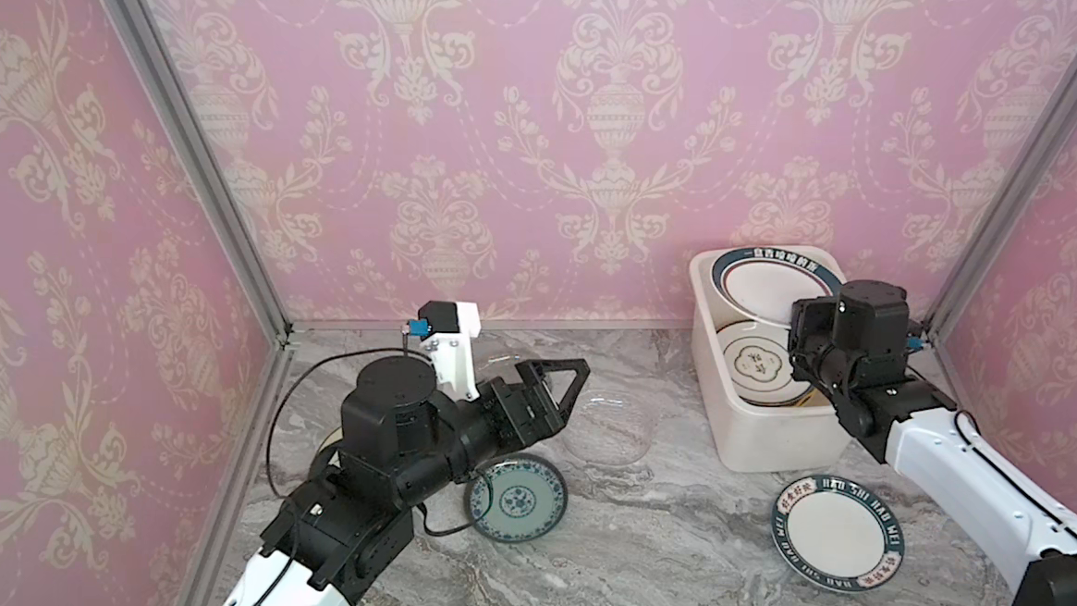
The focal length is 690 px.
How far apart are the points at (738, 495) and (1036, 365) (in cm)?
48.7
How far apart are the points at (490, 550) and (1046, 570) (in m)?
0.672
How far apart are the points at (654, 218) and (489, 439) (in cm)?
63.5
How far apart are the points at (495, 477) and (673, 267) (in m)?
0.470
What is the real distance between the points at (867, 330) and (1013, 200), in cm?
58.0
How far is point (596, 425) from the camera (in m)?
1.102
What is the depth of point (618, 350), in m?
1.205
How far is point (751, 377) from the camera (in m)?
1.120
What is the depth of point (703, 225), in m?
1.114
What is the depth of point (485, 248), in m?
1.149
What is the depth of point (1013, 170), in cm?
102.1
